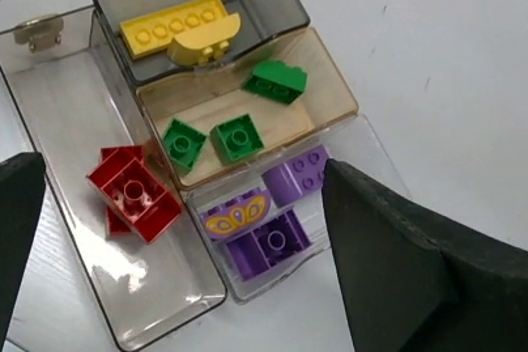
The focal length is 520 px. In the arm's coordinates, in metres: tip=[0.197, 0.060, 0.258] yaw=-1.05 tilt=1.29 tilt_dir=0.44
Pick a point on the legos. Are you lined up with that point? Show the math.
Legos: pixel (135, 193)
Going straight down, the gripper lands at: (102, 261)
Error right in the image ≈ 0.015 m
Error up in the image ≈ 0.042 m
Image right, in the arm's axes = (cos(yaw), sin(yaw)) = (cos(-1.05), sin(-1.05)) = (0.498, -0.867)
Image up, in the arm's axes = (-sin(yaw), cos(yaw)) = (0.867, 0.498)
Move = error right × image right + error up × image up = 0.015 × (0.498, -0.867) + 0.042 × (0.867, 0.498) = (0.044, 0.008) m
New position = tip + move = (0.197, 0.060) + (0.044, 0.008) = (0.241, 0.068) m
Distance to move = √(0.044² + 0.008²) = 0.045 m
Lined up (within 0.02 m)? 0.045 ≥ 0.02, so no
